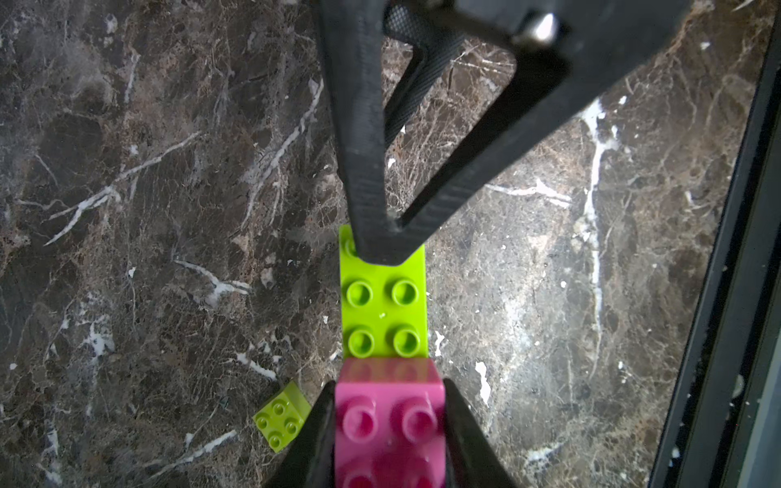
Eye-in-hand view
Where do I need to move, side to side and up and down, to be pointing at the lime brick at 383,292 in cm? Left 0.0 centimeters / up 2.7 centimeters.
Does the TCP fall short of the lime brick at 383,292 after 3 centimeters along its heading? No.
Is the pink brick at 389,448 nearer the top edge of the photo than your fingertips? No.
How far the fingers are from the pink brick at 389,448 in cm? 1.9 centimeters.
